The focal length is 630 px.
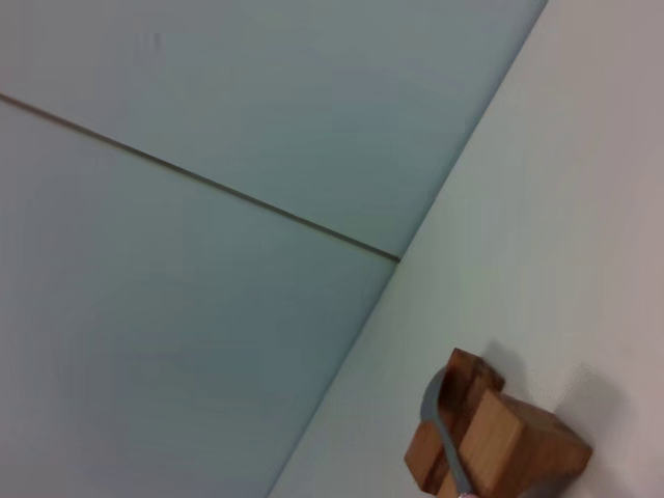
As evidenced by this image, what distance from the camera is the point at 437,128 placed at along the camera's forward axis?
43.5cm

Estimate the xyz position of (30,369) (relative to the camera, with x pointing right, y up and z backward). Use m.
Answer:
(-0.240, -0.093, -0.494)

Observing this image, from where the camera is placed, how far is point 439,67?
415 mm

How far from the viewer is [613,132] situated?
276mm

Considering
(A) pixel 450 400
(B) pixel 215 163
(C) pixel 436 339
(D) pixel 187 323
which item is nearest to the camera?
(A) pixel 450 400

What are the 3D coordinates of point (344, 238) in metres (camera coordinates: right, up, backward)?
(0.005, 0.009, -0.468)

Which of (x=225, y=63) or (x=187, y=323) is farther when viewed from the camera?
(x=187, y=323)

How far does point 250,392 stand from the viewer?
0.522m

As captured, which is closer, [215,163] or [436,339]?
[436,339]

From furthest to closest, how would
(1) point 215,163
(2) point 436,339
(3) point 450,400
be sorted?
(1) point 215,163, (2) point 436,339, (3) point 450,400

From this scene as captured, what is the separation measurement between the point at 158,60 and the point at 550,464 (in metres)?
0.323

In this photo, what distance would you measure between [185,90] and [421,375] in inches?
9.14

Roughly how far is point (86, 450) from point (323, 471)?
210 millimetres

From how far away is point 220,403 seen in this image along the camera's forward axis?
524 mm

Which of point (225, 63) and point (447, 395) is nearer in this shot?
point (447, 395)

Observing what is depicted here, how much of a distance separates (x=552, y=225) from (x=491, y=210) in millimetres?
71

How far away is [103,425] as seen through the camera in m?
0.522

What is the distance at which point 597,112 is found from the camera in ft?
0.971

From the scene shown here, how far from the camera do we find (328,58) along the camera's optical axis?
0.405 m

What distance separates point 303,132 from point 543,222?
186 millimetres

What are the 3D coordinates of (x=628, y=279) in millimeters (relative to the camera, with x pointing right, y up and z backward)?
(105, -11, -230)

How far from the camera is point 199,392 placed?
20.37 inches
